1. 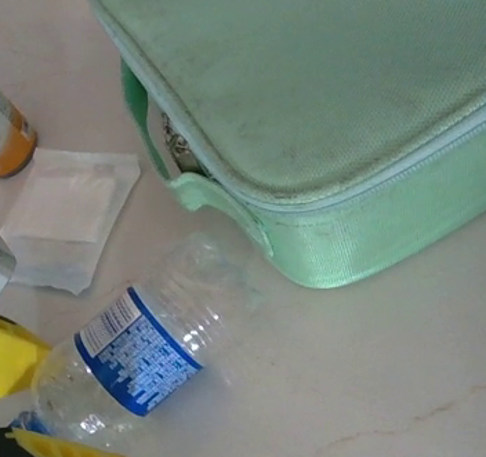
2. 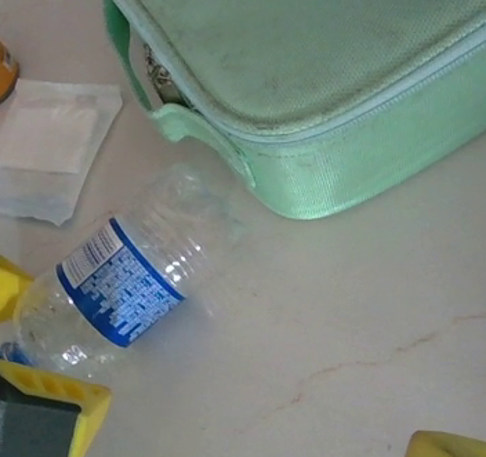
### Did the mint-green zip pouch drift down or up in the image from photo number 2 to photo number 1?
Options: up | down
down

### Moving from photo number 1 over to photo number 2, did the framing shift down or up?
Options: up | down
down

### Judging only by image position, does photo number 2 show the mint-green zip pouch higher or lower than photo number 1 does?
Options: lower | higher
higher

